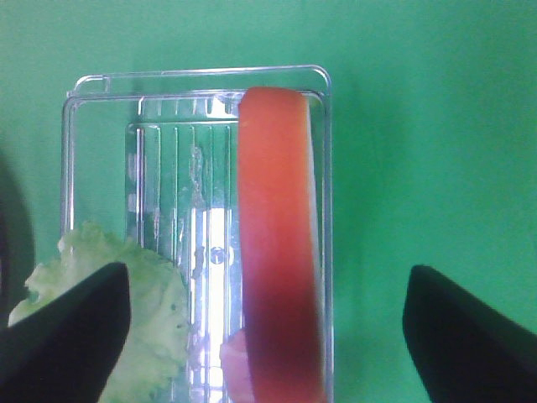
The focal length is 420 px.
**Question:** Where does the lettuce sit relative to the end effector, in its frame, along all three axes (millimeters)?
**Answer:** Relative to the gripper's fingertips, the lettuce is positioned 63 millimeters to the left, 103 millimeters down and 91 millimeters forward.

